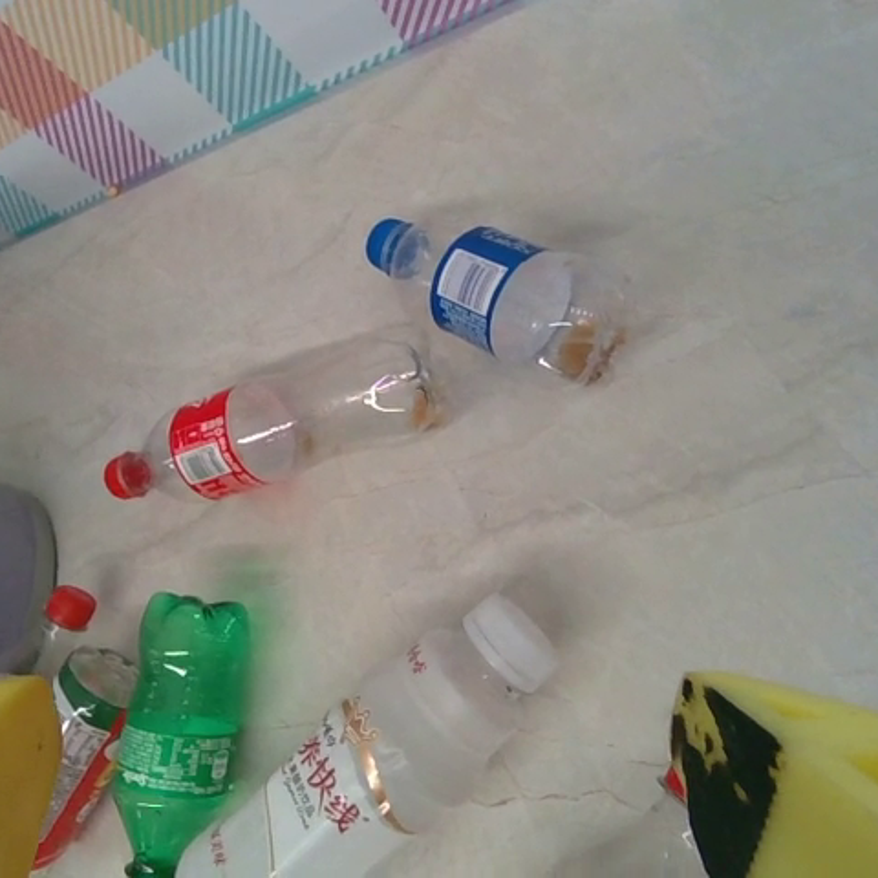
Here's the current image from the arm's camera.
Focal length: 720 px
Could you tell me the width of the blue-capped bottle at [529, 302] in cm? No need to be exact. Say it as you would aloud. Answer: five centimetres
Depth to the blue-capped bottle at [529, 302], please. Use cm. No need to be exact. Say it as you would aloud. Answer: thirty-two centimetres
